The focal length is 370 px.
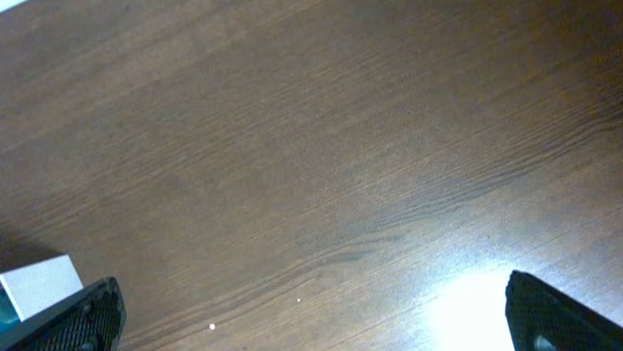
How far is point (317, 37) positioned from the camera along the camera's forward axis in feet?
1.347

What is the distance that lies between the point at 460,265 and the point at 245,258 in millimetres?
233

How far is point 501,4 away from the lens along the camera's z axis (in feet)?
1.375

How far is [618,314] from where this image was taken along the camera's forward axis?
41.4 cm

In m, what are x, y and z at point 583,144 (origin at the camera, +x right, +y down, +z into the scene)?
(0.303, -0.035, 0.418)

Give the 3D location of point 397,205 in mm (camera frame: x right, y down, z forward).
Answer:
(93, 32, 409)

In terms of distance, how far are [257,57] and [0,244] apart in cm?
34.7

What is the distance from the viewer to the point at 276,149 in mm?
406

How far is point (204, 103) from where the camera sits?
404 millimetres

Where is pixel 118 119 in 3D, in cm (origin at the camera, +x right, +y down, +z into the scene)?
(-21.4, -6.2, 40.1)

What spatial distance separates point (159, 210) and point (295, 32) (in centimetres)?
24.8

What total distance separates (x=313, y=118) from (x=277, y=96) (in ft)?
0.155

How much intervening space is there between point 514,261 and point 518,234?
29mm

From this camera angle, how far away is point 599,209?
0.416 meters

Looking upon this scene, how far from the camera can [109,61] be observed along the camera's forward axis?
0.402 meters

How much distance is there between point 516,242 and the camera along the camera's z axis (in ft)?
1.354

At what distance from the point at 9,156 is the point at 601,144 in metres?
0.658

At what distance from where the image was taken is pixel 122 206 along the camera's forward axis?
1.309ft
